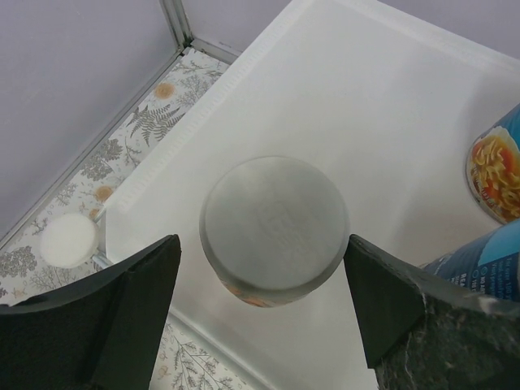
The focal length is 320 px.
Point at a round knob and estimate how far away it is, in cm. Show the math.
Position in the image: (71, 237)
Endpoints: (41, 240), (98, 240)
Apparent size = 98 - 41 = 57 px
True size: about 3.7 cm
Depth = focal length * true size / apparent size = 320 * 3.7 / 57 = 20.8 cm
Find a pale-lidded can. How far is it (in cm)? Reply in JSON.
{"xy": [493, 156], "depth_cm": 19.5}
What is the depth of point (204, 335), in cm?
18.2
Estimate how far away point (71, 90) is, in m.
0.552
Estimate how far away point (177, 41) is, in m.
0.707
